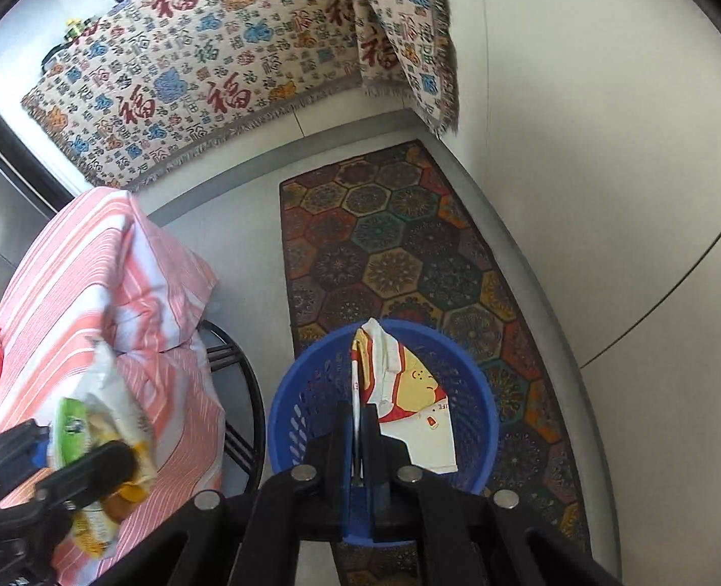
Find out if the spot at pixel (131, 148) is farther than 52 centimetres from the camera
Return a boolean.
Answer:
True
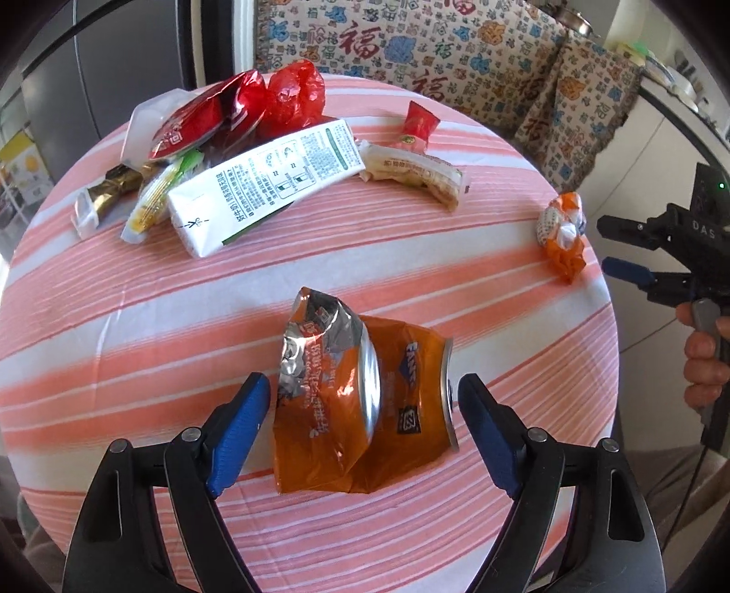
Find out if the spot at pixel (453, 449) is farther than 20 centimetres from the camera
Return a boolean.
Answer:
False
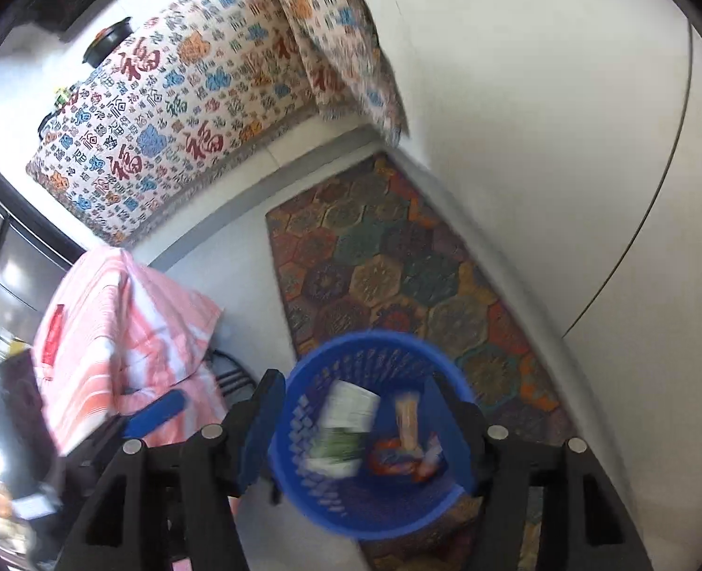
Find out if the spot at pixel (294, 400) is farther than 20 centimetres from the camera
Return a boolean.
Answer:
True
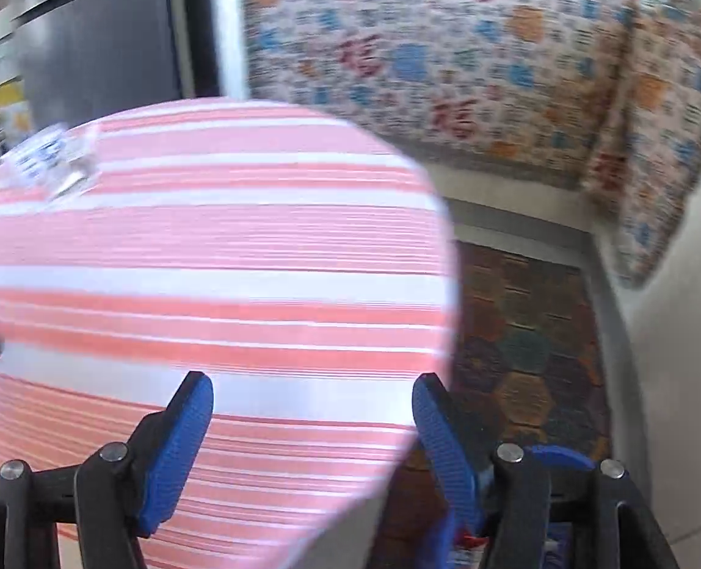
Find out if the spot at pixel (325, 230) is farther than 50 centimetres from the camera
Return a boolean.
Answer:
False
